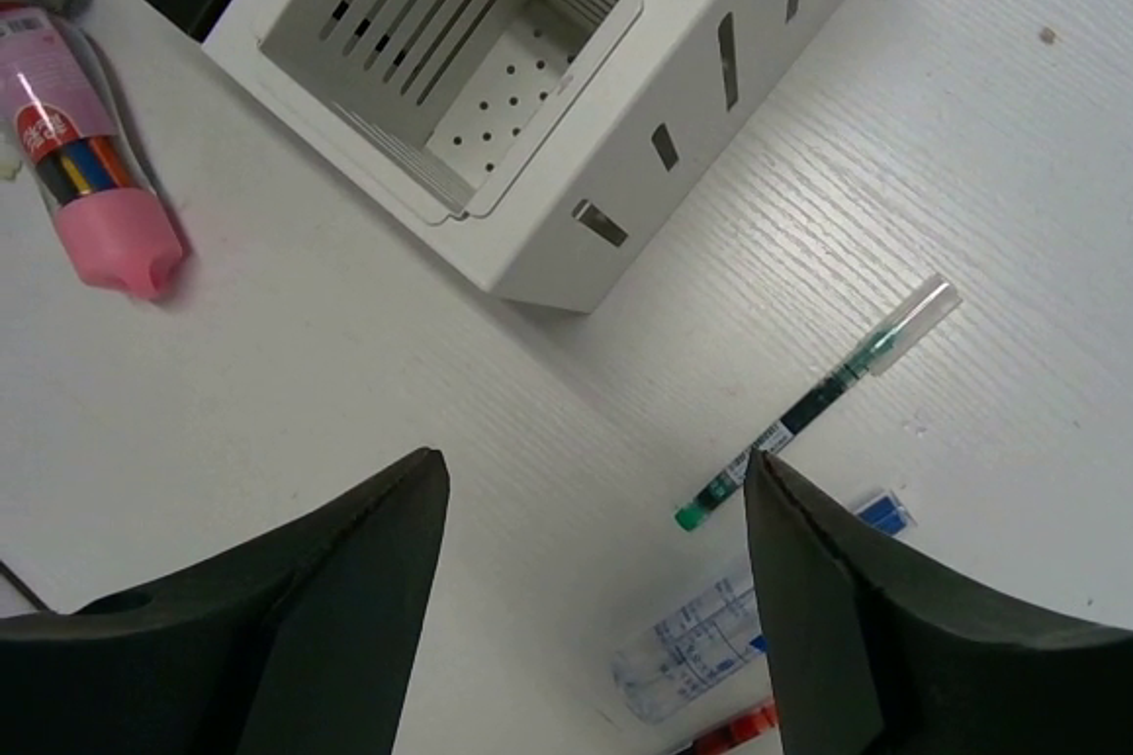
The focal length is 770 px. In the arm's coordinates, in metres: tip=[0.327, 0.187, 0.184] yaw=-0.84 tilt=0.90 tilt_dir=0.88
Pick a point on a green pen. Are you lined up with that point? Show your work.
Green pen: pixel (820, 399)
Spot straight below the gripper: (685, 423)
Error right in the image ≈ 0.054 m
Error up in the image ≈ 0.011 m
Image right, in the arm's axes = (cos(yaw), sin(yaw)) = (cos(-0.84), sin(-0.84)) = (0.667, -0.745)
Image up, in the arm's axes = (-sin(yaw), cos(yaw)) = (0.745, 0.667)
Move = error right × image right + error up × image up = 0.054 × (0.667, -0.745) + 0.011 × (0.745, 0.667) = (0.044, -0.033) m
Goal = tip + move = (0.327, 0.187) + (0.044, -0.033) = (0.371, 0.154) m
Distance to move = √(0.044² + (-0.033)²) = 0.055 m
Lined up (within 0.02 m)? 0.055 ≥ 0.02, so no
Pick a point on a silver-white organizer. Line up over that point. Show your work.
Silver-white organizer: pixel (588, 118)
Spot straight below the gripper: (685, 423)
Error right in the image ≈ -0.012 m
Error up in the image ≈ 0.082 m
Image right, in the arm's axes = (cos(yaw), sin(yaw)) = (cos(-0.84), sin(-0.84)) = (0.667, -0.745)
Image up, in the arm's axes = (-sin(yaw), cos(yaw)) = (0.745, 0.667)
Move = error right × image right + error up × image up = -0.012 × (0.667, -0.745) + 0.082 × (0.745, 0.667) = (0.053, 0.064) m
Goal = tip + move = (0.327, 0.187) + (0.053, 0.064) = (0.380, 0.251) m
Distance to move = √(0.053² + 0.064²) = 0.083 m
Already lined up (within 0.02 m)? 0.083 ≥ 0.02, so no
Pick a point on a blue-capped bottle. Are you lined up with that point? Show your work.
Blue-capped bottle: pixel (689, 642)
Spot straight below the gripper: (685, 423)
Error right in the image ≈ 0.005 m
Error up in the image ≈ -0.083 m
Image right, in the arm's axes = (cos(yaw), sin(yaw)) = (cos(-0.84), sin(-0.84)) = (0.667, -0.745)
Image up, in the arm's axes = (-sin(yaw), cos(yaw)) = (0.745, 0.667)
Move = error right × image right + error up × image up = 0.005 × (0.667, -0.745) + (-0.083) × (0.745, 0.667) = (-0.059, -0.059) m
Goal = tip + move = (0.327, 0.187) + (-0.059, -0.059) = (0.268, 0.128) m
Distance to move = √((-0.059)² + (-0.059)²) = 0.083 m
Lined up (within 0.02 m)? 0.083 ≥ 0.02, so no
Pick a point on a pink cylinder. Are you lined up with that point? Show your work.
Pink cylinder: pixel (90, 157)
Spot straight below the gripper: (685, 423)
Error right in the image ≈ -0.253 m
Error up in the image ≈ 0.110 m
Image right, in the arm's axes = (cos(yaw), sin(yaw)) = (cos(-0.84), sin(-0.84)) = (0.667, -0.745)
Image up, in the arm's axes = (-sin(yaw), cos(yaw)) = (0.745, 0.667)
Move = error right × image right + error up × image up = -0.253 × (0.667, -0.745) + 0.110 × (0.745, 0.667) = (-0.087, 0.262) m
Goal = tip + move = (0.327, 0.187) + (-0.087, 0.262) = (0.240, 0.449) m
Distance to move = √((-0.087)² + 0.262²) = 0.276 m
Lined up (within 0.02 m)? 0.276 ≥ 0.02, so no
